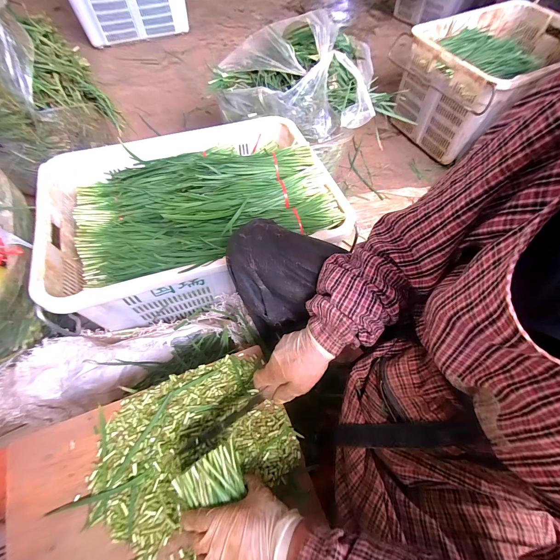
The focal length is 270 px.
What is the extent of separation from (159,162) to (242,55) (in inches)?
17.56

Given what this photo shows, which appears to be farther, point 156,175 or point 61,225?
point 156,175

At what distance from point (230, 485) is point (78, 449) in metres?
0.259

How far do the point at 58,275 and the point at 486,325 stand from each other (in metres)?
0.663

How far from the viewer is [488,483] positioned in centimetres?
32.6

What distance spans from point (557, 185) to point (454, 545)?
14.83 inches

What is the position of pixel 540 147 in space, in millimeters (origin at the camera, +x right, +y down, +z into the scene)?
(179, -91, 189)

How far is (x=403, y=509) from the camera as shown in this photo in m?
0.351

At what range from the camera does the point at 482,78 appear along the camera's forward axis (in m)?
0.839

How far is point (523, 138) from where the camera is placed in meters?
0.197

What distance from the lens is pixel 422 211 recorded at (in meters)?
0.292

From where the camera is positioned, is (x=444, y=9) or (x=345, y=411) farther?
(x=444, y=9)

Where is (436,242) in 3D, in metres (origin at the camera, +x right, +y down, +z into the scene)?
(0.158, -0.038, 0.278)

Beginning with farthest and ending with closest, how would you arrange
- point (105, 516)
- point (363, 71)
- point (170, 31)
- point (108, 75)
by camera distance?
point (170, 31)
point (108, 75)
point (363, 71)
point (105, 516)

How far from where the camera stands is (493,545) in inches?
11.43

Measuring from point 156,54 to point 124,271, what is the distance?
53.90 inches

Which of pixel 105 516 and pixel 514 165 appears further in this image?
pixel 105 516

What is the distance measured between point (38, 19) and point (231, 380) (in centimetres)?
103.0

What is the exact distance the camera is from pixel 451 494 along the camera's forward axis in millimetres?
343

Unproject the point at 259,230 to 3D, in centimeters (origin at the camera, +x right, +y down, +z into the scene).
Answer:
(-3.2, -7.7, 42.7)

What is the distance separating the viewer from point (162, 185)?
66.6cm

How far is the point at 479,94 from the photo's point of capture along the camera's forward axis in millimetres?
873

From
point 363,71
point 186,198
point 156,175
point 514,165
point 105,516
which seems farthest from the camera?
point 363,71
